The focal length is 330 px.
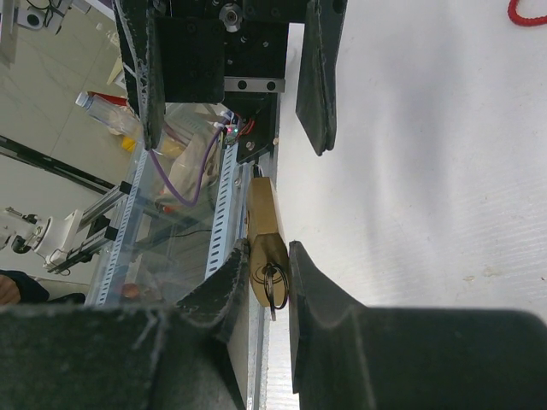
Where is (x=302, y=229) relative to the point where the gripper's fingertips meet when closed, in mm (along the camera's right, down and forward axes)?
(31, 6, 206)

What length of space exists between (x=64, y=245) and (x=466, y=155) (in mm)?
969

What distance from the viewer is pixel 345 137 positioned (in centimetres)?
36.6

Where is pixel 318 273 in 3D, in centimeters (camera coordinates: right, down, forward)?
(1.3, 2.1, 10.3)

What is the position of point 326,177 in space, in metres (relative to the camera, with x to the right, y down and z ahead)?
(0.057, -0.033, 0.362)

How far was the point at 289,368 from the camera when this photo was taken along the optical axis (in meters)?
0.30

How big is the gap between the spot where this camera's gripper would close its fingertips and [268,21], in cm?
14.0

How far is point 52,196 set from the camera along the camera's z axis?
2.20 metres

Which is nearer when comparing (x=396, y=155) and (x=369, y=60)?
(x=396, y=155)

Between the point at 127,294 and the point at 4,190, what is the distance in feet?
6.50

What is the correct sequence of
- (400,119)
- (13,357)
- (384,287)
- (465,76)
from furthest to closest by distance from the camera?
(400,119) > (465,76) > (384,287) > (13,357)

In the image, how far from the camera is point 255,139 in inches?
19.10

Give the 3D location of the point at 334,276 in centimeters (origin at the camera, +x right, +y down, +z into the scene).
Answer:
(5.5, 6.3, 30.4)

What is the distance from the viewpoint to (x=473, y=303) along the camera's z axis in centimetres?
22.0

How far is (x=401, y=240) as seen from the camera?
273mm

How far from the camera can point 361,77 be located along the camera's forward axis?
0.39 metres

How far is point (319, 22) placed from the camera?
0.17 metres

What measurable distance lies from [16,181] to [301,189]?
7.863 ft

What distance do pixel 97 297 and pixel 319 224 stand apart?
570 millimetres

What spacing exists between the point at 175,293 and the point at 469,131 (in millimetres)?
450

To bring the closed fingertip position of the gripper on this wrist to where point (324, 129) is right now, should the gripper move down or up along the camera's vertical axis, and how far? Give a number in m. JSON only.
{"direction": "up", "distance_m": 0.056}

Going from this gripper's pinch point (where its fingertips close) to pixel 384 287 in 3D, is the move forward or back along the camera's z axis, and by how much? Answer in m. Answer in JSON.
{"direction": "forward", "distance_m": 0.118}

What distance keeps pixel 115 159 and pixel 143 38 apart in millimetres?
2690

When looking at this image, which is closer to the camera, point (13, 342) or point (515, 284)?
point (13, 342)

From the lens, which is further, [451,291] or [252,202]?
[451,291]

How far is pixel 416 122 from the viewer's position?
30.9cm

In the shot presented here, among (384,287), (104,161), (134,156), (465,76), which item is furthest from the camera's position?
(104,161)
